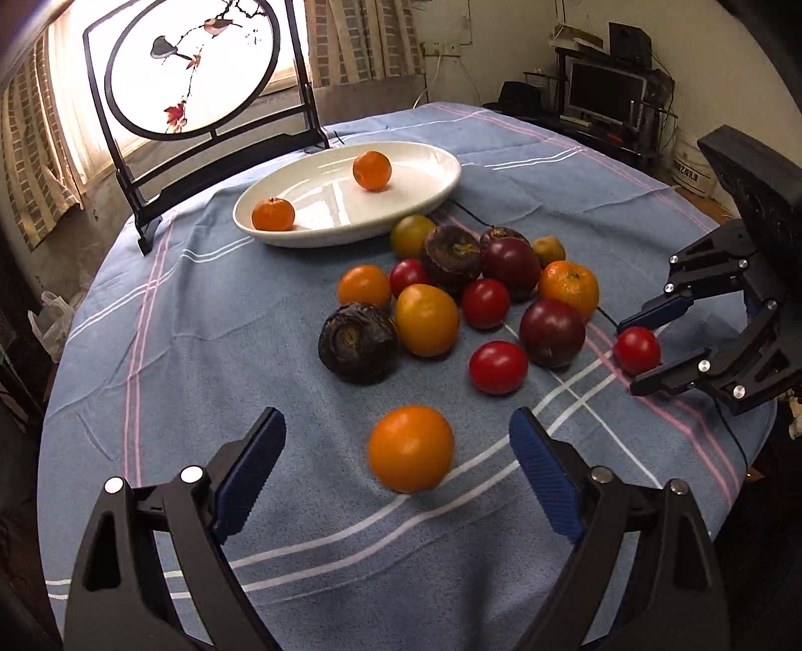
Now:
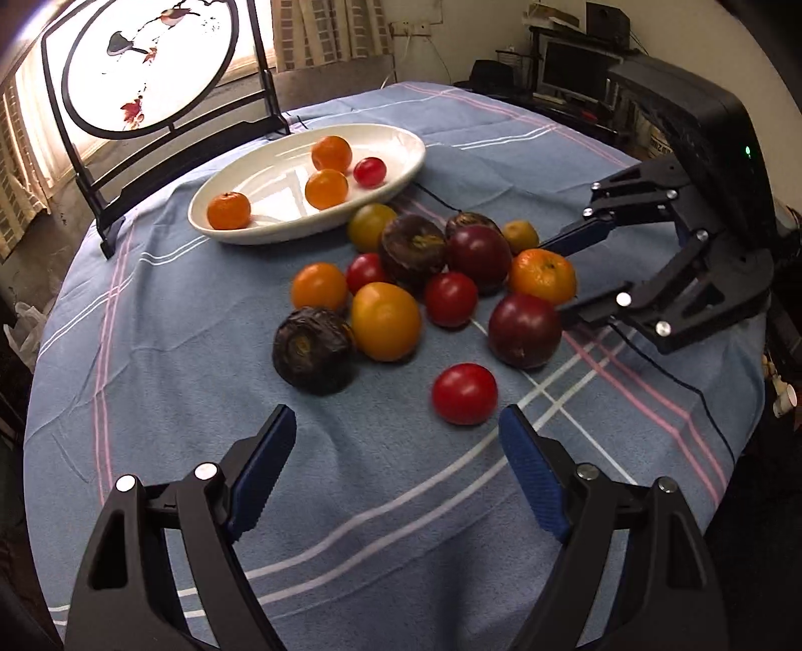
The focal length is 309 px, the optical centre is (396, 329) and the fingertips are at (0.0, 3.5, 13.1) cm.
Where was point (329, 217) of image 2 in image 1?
[371, 225]
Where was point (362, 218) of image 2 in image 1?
[403, 228]
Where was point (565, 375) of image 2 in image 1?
[587, 377]
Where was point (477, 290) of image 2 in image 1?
[509, 296]
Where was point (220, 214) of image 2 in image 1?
[266, 217]
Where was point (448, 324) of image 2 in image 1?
[483, 326]
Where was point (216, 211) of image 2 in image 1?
[262, 214]
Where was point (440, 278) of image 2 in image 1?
[476, 283]
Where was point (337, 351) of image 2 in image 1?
[383, 342]
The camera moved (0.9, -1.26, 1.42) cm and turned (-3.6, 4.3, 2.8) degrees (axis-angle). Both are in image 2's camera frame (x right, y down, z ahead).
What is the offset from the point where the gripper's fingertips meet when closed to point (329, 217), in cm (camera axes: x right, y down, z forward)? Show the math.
Same point in image 1: (371, 225)
Lens distortion: too large to triangulate
Estimated depth: about 20.3 cm
Right of the camera: about -4.7 cm
Down from the camera: about -7.9 cm
Offset = (right, down, depth) - fingertips = (-4.7, -7.9, 20.3) - (0.0, 3.5, 13.1) = (-4.7, -11.4, 7.2) cm
Would closing now pinch that exact spot? no
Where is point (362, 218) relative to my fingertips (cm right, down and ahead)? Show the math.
Same point in image 1: (403, 228)
Lens distortion: too large to triangulate
Estimated depth: about 19.9 cm
Right of the camera: about -2.3 cm
Down from the camera: about -7.5 cm
Offset = (right, down, depth) - fingertips = (-2.3, -7.5, 19.9) - (0.0, 3.5, 13.1) = (-2.3, -11.0, 6.8) cm
Would closing now pinch that exact spot? no
